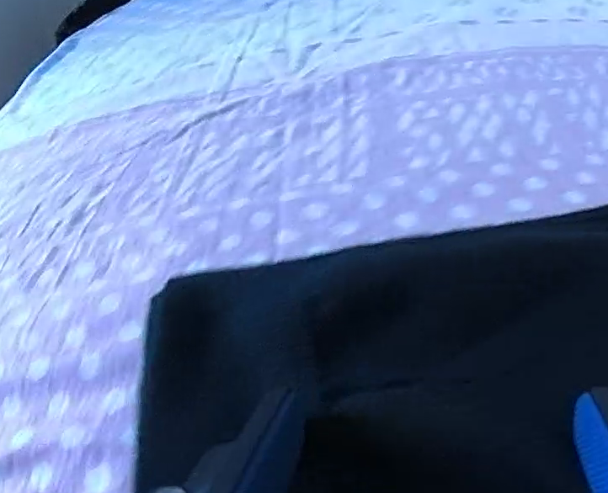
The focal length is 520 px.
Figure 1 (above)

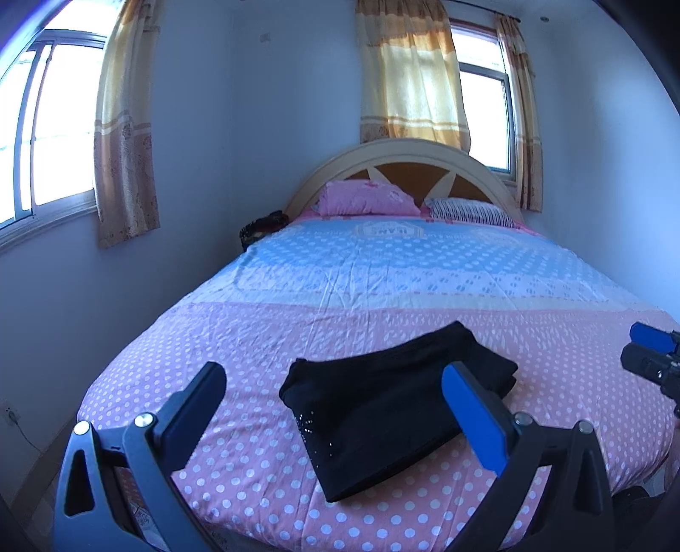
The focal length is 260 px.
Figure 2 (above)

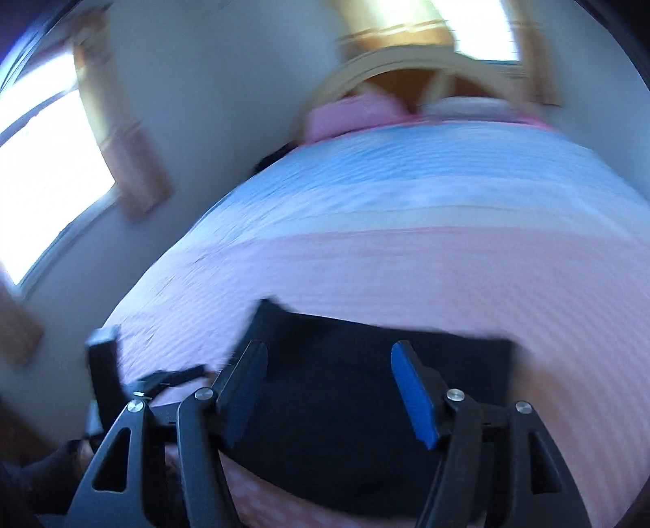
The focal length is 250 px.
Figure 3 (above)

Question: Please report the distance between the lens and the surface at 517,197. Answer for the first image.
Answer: ~20.3 centimeters

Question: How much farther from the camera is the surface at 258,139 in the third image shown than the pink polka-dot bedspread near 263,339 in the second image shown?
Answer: 151.7 centimeters

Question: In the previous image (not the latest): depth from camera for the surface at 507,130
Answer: ~149.2 centimeters

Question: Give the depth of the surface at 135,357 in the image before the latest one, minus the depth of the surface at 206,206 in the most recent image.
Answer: -129.5 centimeters

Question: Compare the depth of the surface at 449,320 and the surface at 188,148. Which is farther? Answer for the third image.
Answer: the surface at 188,148

